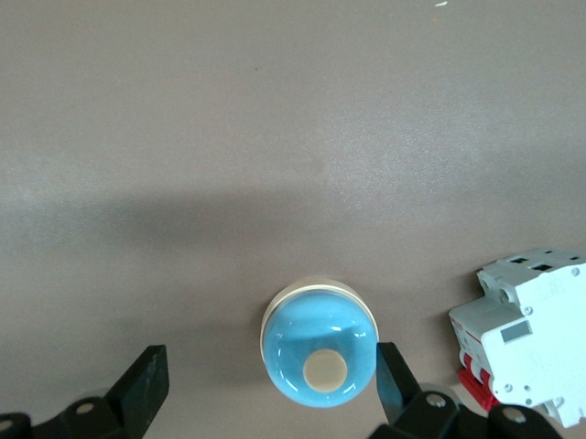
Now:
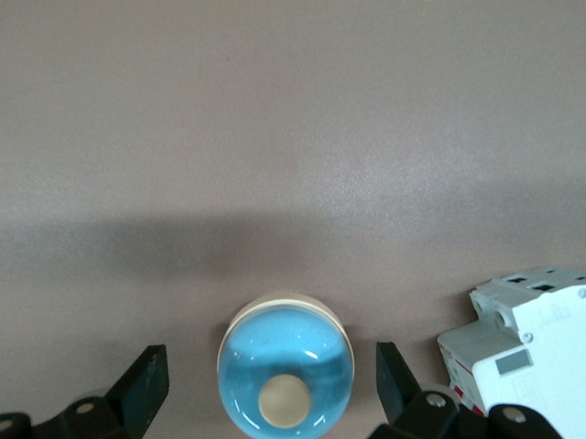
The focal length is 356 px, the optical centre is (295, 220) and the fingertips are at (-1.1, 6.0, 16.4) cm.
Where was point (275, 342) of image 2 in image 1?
[313, 322]
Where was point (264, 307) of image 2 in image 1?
[299, 292]
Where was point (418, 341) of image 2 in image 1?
[432, 316]
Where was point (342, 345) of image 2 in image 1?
[369, 321]
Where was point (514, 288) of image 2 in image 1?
[516, 268]
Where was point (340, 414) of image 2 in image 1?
[367, 381]
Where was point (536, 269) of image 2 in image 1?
[535, 250]
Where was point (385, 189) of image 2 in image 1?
[401, 183]
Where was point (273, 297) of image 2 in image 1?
[305, 283]
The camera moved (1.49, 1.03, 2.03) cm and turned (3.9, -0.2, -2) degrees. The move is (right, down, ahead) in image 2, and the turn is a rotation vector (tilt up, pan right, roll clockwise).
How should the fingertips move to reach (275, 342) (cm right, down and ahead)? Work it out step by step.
Match in image 1: (313, 322)
Lens distortion: small
Corrected for the turn = (313, 322) rotated by (-3.9, 0.2, 2) degrees = (311, 349)
Shift in x = 311 - 275 = 36 px
Pixels from centre = 311 - 295 = 16 px
Depth = (focal length * move right - pixels from centre * move ahead) / shift = (356 * 1.49 - 16 * 2.03) / 36 = (530.44 - 32.48) / 36 = 497.96 / 36 = 13.8 cm
Right of the camera = (x - centre x) * depth / focal length = (275 - 295) * 13.8 / 356 = -0.8 cm
Down from the camera = (y - centre y) * depth / focal length = (342 - 220) * 13.8 / 356 = 4.7 cm
From the fingertips = (right, down, depth) - fingertips = (-0.8, 4.7, 13.8) - (-1.1, 6.0, 16.4) = (0.3, -1.3, -2.6) cm
Is that point where the fingertips would close? maybe
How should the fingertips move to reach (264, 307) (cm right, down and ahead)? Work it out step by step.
Match in image 1: (299, 292)
Lens distortion: small
Corrected for the turn = (299, 292) rotated by (-3.9, 0.2, 2) degrees = (297, 318)
Shift in x = 297 - 264 = 33 px
Pixels from centre = 297 - 295 = 2 px
Depth = (focal length * move right - pixels from centre * move ahead) / shift = (356 * 1.49 - 2 * 2.03) / 33 = (530.44 - 4.06) / 33 = 526.38 / 33 = 16.0 cm
Right of the camera = (x - centre x) * depth / focal length = (264 - 295) * 16.0 / 356 = -1.4 cm
Down from the camera = (y - centre y) * depth / focal length = (307 - 220) * 16.0 / 356 = 3.9 cm
From the fingertips = (right, down, depth) - fingertips = (-1.4, 3.9, 16.0) - (-1.1, 6.0, 16.4) = (-0.3, -2.1, -0.4) cm
Is that point where the fingertips would close? no
